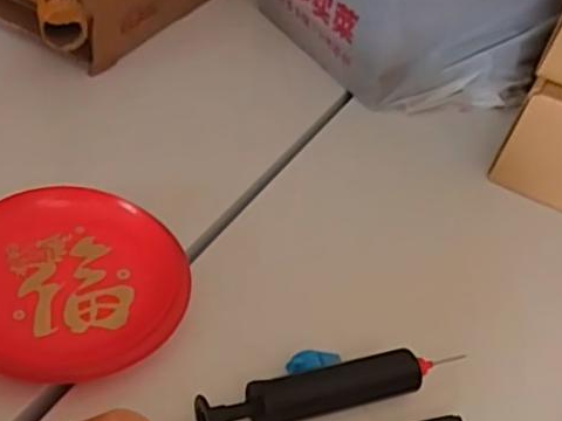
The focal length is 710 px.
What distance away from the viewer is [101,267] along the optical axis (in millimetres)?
475

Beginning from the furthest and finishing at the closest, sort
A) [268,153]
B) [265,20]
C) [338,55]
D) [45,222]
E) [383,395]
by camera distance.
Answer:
1. [265,20]
2. [338,55]
3. [268,153]
4. [45,222]
5. [383,395]

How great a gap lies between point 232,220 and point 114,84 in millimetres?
207

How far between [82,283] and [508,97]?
44.7 centimetres

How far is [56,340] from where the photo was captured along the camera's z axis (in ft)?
1.398

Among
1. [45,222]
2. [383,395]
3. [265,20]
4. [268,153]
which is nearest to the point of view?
[383,395]

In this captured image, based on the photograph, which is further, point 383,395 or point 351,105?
point 351,105

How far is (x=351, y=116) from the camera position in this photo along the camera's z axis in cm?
68.4

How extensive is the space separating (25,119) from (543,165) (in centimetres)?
43.8

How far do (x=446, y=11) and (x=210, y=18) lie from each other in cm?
25.4

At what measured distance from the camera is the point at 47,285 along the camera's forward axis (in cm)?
45.2

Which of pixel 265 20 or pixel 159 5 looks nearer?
pixel 159 5

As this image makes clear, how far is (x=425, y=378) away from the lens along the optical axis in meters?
0.450

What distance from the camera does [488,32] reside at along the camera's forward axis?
682 mm

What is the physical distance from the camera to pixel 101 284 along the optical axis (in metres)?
0.463

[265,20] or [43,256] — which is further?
[265,20]

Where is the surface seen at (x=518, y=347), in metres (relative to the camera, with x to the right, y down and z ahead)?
(0.165, 0.100, 0.533)

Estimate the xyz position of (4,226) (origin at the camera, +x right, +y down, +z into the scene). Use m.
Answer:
(-0.191, 0.010, 0.469)

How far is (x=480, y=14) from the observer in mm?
660

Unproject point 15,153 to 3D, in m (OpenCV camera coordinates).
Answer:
(-0.237, -0.052, 0.615)

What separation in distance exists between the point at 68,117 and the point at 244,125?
0.522ft

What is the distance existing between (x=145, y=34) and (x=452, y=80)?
28.6 cm

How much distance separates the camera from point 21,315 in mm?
432
